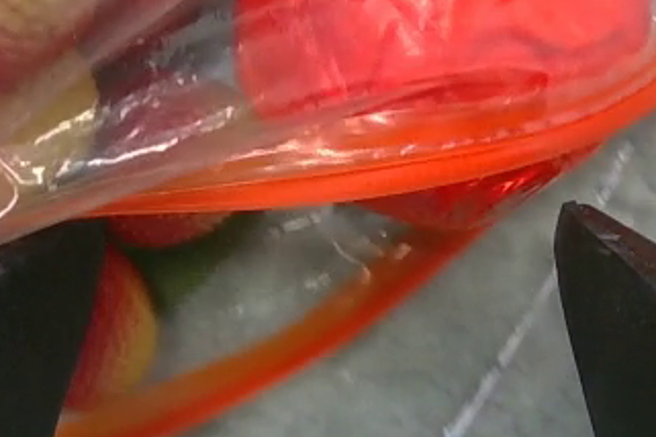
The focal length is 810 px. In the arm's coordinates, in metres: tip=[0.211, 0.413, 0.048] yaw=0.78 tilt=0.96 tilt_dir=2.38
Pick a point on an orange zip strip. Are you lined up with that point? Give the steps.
Orange zip strip: at (270, 180)
Spot straight below the gripper: (336, 218)
Error right in the picture ~ -0.007 m
Error up in the picture ~ 0.007 m
Picture right, in the arm's axes = (cos(yaw), sin(yaw)) = (cos(0.78), sin(0.78)) = (0.711, 0.703)
Picture up, in the arm's axes = (-sin(yaw), cos(yaw)) = (-0.703, 0.711)
Move = error right * picture right + error up * picture up = -0.007 * (0.711, 0.703) + 0.007 * (-0.703, 0.711) = (-0.010, 0.000) m
New position = tip + move = (0.211, 0.413) + (-0.010, 0.000) = (0.201, 0.413) m
Length of the move = sqrt((-0.010)**2 + 0.000**2) = 0.010 m
Lined up (within 0.02 m)? 0.010 < 0.02, so yes
